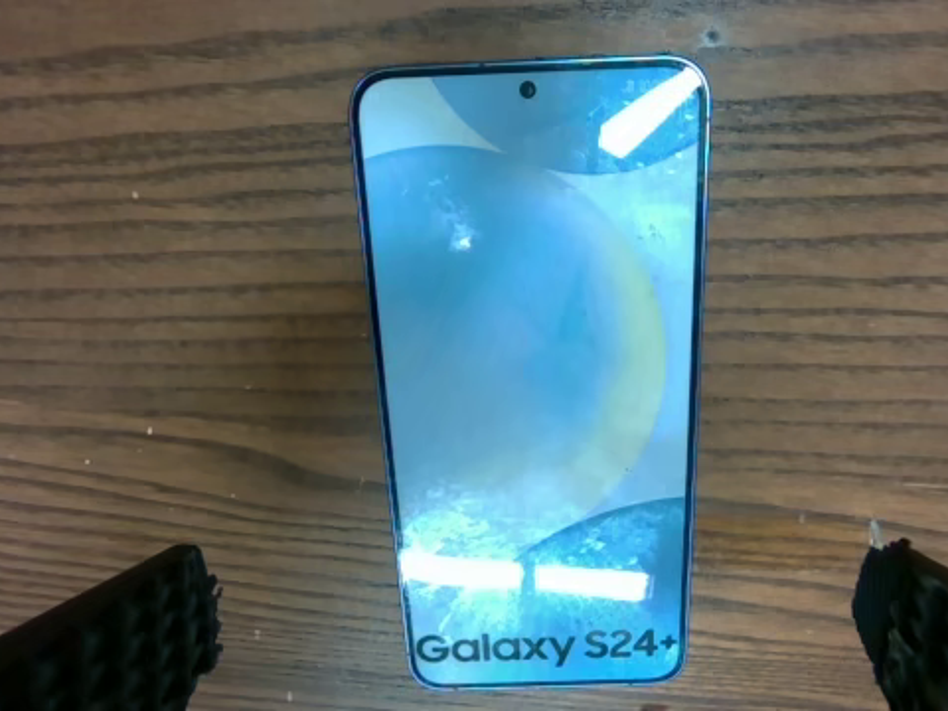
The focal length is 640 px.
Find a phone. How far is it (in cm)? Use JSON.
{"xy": [534, 158], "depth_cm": 13.6}
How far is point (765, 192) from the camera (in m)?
0.146
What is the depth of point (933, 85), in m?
0.140
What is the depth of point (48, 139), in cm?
14.3
